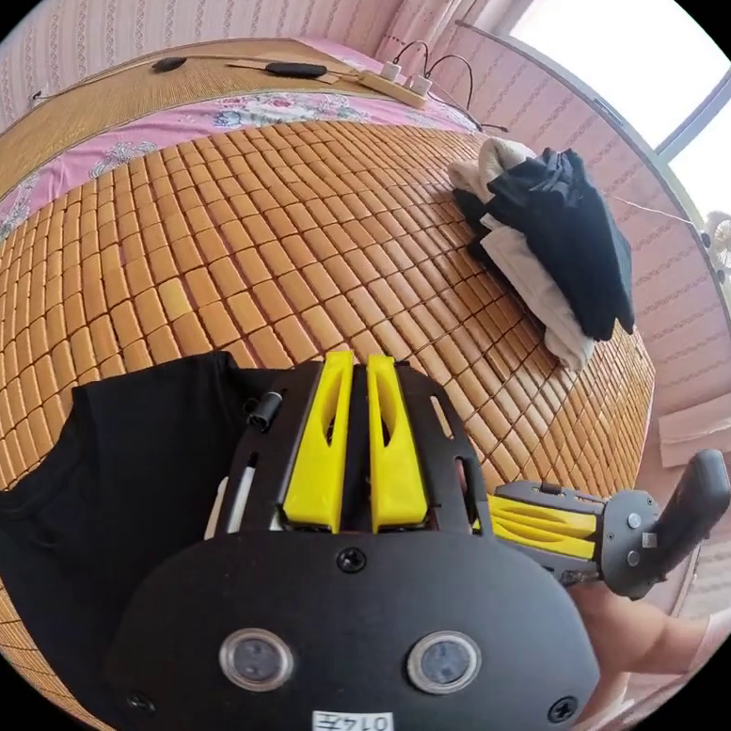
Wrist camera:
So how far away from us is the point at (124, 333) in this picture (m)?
Approximately 0.161 meters
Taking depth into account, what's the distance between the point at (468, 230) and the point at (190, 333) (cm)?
Approximately 37.0 centimeters
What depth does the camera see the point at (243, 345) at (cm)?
Approximately 19.6 centimeters
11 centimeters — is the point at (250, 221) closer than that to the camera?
Nope
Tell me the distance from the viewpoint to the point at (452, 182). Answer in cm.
Approximately 33.0 centimeters
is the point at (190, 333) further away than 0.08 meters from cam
Yep
